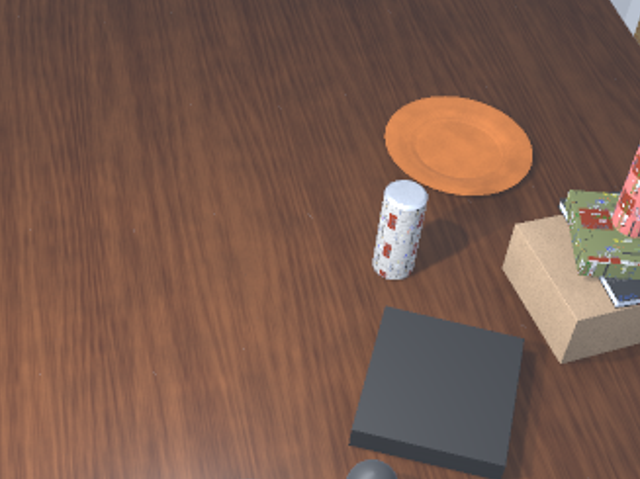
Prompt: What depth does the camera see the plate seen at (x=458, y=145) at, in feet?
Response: ~5.2 ft

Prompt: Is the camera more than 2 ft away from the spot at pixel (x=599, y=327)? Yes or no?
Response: Yes

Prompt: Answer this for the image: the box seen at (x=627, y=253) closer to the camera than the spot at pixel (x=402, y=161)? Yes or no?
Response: Yes

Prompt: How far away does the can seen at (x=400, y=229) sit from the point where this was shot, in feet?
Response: ~4.4 ft

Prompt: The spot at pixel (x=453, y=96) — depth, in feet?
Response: ~5.4 ft

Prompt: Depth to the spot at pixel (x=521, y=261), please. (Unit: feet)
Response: ~4.5 ft

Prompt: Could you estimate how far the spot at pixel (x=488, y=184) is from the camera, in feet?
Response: ~5.0 ft

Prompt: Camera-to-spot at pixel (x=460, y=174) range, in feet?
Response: ~5.1 ft

